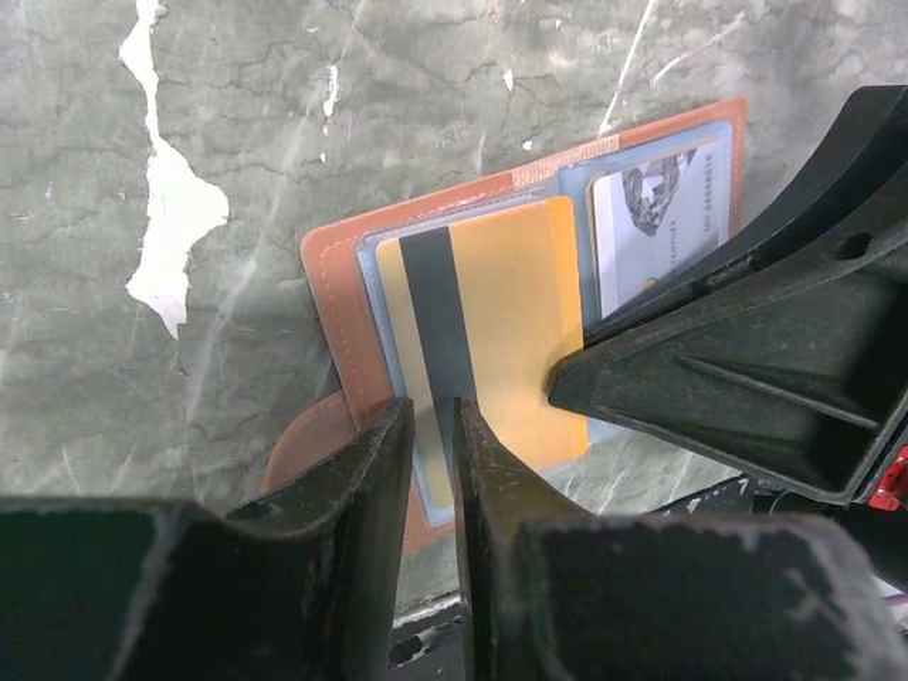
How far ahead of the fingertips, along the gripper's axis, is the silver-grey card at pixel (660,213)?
0.064 m forward.

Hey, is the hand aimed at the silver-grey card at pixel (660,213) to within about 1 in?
No

